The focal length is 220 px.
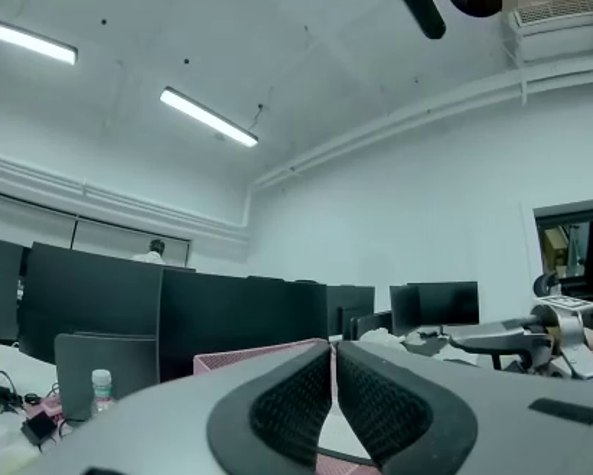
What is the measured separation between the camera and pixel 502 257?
1.298 meters

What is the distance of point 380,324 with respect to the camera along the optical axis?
3.939ft

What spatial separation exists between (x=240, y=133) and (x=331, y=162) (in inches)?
50.40

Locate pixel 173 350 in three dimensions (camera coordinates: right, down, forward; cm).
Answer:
(-25.7, 22.8, 39.8)

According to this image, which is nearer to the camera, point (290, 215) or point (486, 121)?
point (486, 121)

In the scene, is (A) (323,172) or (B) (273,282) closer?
(B) (273,282)

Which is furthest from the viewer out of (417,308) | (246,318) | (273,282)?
(417,308)

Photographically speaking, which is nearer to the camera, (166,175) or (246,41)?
(246,41)

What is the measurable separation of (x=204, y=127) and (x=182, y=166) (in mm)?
633

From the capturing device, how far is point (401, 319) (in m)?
1.147

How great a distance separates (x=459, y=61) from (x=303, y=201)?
2.569m

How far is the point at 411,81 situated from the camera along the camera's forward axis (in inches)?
73.30

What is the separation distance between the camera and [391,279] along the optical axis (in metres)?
1.999

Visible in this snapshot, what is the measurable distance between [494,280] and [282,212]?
9.366ft

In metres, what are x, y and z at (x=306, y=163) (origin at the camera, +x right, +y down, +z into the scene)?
(0.121, -0.978, 2.804)

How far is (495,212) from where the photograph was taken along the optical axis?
1.392 metres

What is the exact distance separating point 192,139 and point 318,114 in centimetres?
182.6

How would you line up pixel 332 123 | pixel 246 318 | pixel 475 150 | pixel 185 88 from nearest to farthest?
1. pixel 246 318
2. pixel 475 150
3. pixel 185 88
4. pixel 332 123

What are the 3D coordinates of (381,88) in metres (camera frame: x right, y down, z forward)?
(0.910, -1.688, 2.042)

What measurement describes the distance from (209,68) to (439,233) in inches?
114.13

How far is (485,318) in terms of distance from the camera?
1.313 m

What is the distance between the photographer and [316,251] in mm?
2754

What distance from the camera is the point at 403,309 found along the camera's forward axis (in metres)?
1.195
